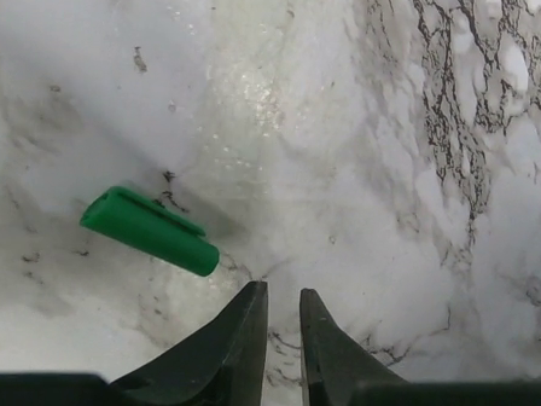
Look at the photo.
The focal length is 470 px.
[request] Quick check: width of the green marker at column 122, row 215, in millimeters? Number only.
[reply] 14
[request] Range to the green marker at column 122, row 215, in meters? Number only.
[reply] 0.131
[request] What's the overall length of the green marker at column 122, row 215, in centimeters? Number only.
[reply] 4.2
